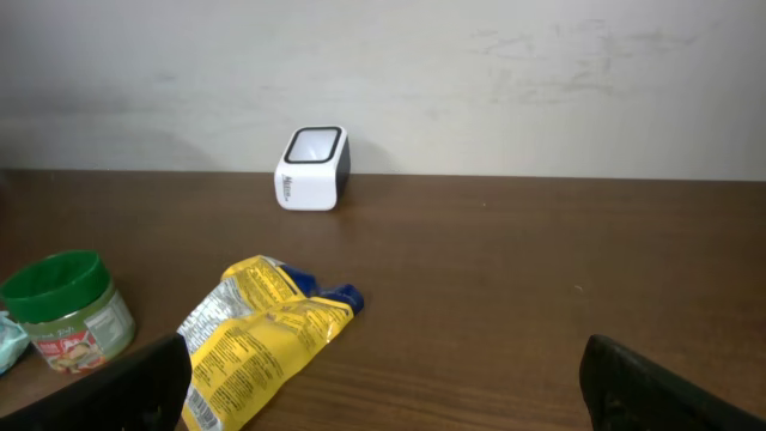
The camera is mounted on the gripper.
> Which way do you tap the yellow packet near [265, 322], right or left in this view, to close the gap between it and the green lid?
left
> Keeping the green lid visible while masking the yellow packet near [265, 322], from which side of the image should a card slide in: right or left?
right
